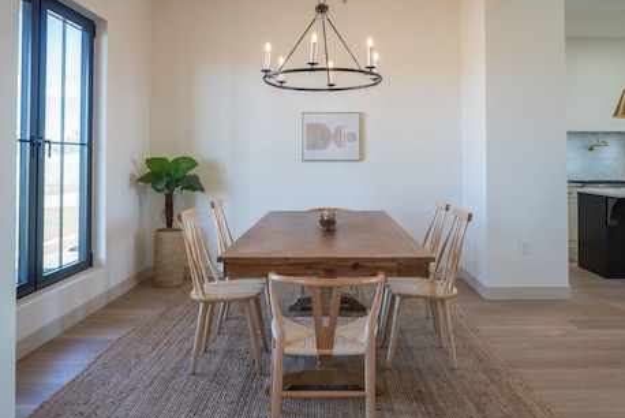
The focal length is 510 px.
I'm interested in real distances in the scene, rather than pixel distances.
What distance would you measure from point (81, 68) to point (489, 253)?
3.75 meters

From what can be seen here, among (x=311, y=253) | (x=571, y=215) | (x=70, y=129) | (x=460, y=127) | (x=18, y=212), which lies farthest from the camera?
(x=571, y=215)

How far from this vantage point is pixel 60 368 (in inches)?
118

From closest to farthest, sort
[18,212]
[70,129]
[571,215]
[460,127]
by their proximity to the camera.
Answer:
[18,212] < [70,129] < [460,127] < [571,215]

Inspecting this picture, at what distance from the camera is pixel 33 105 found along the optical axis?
3.52 metres

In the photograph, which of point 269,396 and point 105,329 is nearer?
point 269,396

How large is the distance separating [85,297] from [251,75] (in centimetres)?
270

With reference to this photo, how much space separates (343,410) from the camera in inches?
92.8

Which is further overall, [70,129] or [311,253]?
[70,129]

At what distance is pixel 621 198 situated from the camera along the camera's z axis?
5.07 meters

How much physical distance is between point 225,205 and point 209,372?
276cm

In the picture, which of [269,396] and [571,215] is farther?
[571,215]

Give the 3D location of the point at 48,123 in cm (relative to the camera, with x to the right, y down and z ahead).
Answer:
(-185, -60, 372)

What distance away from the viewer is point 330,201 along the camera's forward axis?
536cm

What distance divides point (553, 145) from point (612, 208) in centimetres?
143

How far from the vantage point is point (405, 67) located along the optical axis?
5274mm

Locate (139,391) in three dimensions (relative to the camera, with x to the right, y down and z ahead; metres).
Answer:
(-0.86, 0.92, 2.62)

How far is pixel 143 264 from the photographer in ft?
17.5

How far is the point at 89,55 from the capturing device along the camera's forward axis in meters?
4.36

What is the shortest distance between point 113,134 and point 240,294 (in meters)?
2.44

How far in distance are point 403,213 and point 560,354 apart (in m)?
2.51

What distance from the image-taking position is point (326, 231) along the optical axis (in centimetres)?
311

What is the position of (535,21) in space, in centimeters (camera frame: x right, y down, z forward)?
(194, -163, 431)
